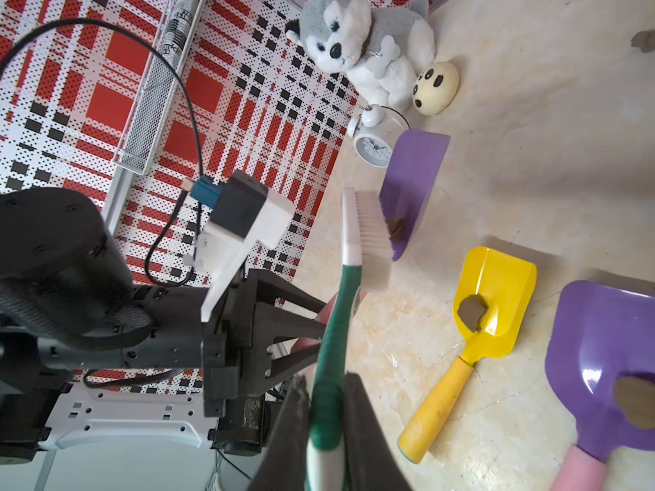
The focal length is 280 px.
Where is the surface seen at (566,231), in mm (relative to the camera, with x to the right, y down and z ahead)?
(201, -11, 234)

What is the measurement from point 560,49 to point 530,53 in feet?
0.11

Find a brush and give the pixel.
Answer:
(370,225)

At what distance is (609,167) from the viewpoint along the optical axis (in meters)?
0.22

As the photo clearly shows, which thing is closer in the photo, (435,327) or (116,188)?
(435,327)

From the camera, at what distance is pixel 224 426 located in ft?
1.28

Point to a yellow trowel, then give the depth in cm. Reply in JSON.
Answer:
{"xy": [497, 297], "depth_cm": 25.6}

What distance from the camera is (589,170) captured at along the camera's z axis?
232 millimetres

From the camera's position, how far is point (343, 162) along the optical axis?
0.66m

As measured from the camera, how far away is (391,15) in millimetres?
436

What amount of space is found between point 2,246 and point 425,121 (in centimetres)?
47.5

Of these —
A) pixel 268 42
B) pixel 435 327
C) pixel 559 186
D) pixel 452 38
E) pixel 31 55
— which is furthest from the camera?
pixel 268 42

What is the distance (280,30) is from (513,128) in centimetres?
59.1

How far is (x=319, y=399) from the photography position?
0.271ft

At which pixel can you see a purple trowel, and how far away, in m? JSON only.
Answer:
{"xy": [416, 170], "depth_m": 0.204}

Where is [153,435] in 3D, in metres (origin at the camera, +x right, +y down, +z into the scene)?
(-0.232, 0.237, 0.366)

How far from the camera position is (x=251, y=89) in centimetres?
64.1

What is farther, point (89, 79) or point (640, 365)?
point (89, 79)

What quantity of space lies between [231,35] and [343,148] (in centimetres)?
34.0

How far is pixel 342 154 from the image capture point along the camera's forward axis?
0.68 metres
